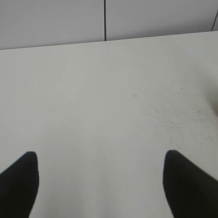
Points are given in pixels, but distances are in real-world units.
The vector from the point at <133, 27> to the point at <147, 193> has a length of 0.494 m.
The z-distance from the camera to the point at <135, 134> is 0.444 m.
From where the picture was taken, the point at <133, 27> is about 0.675 m away.
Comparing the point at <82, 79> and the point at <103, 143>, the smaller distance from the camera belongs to the point at <103, 143>.
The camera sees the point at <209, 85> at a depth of 0.540 m.
